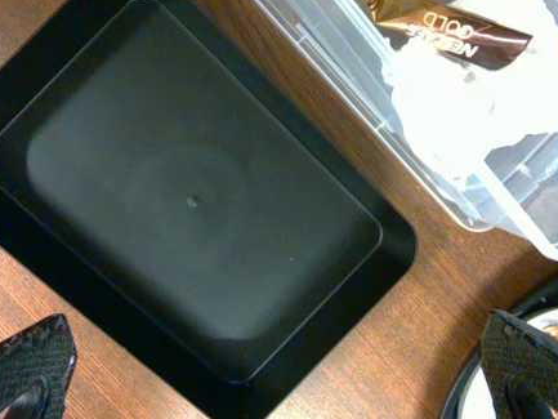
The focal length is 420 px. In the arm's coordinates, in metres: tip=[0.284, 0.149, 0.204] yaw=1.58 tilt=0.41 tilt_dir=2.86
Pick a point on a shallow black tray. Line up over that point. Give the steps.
Shallow black tray: at (129, 159)
Going straight down, the gripper lands at: (242, 215)
Error right in the image ≈ -0.079 m
Error up in the image ≈ 0.040 m
Image right, in the arm's axes = (cos(yaw), sin(yaw)) = (cos(1.58), sin(1.58)) = (-0.009, 1.000)
Image up, in the arm's axes = (-sin(yaw), cos(yaw)) = (-1.000, -0.009)
Move = error right × image right + error up × image up = -0.079 × (-0.009, 1.000) + 0.040 × (-1.000, -0.009) = (-0.039, -0.079) m
Goal = tip + move = (0.284, 0.149) + (-0.039, -0.079) = (0.245, 0.070) m
Distance to move = √((-0.039)² + (-0.079)²) = 0.088 m
Lined up to begin with (within 0.02 m)? 0.088 ≥ 0.02, so no
